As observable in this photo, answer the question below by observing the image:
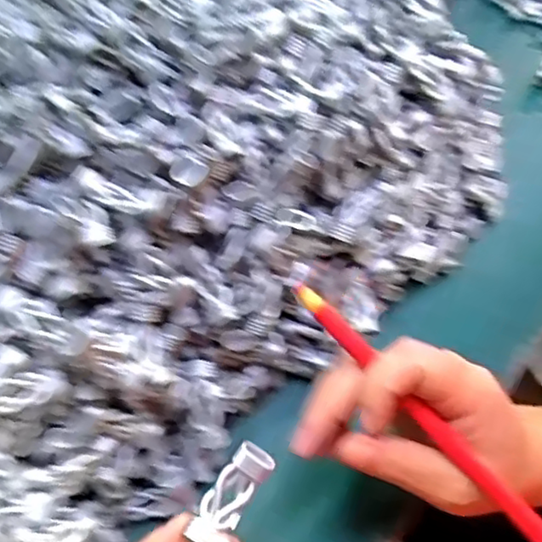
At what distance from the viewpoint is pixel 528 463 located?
0.980 ft

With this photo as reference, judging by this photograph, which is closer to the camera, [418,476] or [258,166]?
[418,476]

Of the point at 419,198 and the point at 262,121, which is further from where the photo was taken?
the point at 419,198

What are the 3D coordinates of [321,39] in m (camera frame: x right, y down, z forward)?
(0.027, -0.133, 0.376)

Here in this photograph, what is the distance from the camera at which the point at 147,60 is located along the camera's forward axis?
352mm

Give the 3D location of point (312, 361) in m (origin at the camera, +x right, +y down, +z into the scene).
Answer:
(0.023, 0.054, 0.379)

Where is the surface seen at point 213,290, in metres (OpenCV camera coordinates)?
(-0.031, 0.011, 0.332)

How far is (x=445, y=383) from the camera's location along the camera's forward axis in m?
0.277

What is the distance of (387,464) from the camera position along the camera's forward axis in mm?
281

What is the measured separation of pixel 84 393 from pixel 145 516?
0.083m

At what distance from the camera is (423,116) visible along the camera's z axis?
37.9 centimetres

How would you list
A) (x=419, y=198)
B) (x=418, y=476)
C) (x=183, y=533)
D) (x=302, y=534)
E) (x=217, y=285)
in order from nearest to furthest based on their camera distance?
1. (x=183, y=533)
2. (x=418, y=476)
3. (x=217, y=285)
4. (x=302, y=534)
5. (x=419, y=198)

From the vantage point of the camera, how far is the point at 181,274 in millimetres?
326

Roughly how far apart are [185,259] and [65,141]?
0.085 meters

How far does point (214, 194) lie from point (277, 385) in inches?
4.92

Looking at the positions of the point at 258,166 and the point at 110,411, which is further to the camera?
the point at 258,166

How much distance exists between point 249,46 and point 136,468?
0.235 meters

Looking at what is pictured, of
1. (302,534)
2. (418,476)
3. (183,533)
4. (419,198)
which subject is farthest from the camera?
(419,198)

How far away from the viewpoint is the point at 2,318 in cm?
26.9

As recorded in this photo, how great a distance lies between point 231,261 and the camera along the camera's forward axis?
33.4cm

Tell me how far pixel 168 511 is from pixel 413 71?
0.279 meters

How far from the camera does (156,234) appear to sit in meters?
0.324

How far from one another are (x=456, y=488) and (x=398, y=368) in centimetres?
6.2
